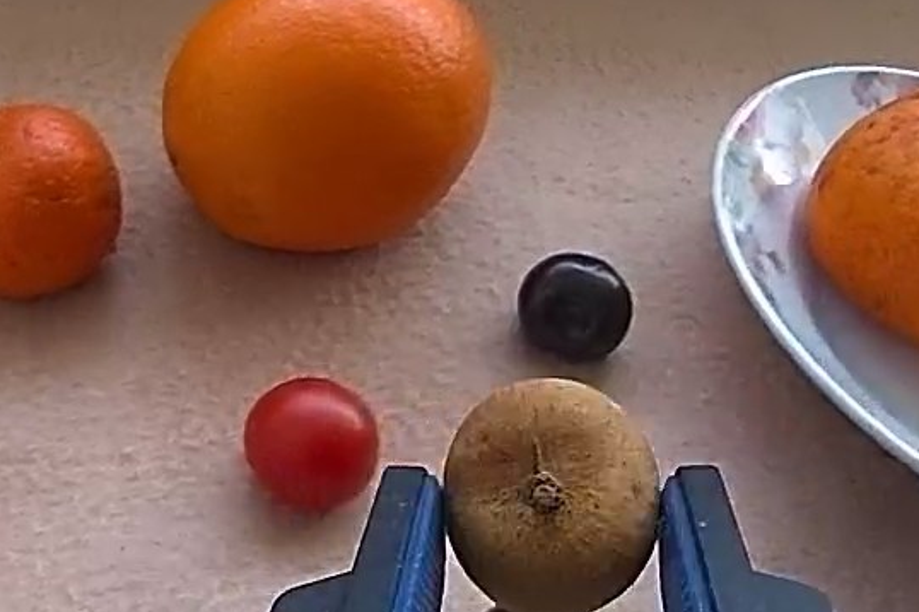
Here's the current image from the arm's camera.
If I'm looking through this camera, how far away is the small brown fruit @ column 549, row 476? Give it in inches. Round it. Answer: It's 4 inches away.
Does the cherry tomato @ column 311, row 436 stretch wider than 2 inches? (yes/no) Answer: No.
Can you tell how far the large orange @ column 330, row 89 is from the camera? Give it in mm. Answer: The depth is 202 millimeters.
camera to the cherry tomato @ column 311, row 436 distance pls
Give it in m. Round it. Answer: It's 0.18 meters away.
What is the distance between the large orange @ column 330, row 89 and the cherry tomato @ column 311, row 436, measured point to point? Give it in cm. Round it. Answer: 7 centimeters
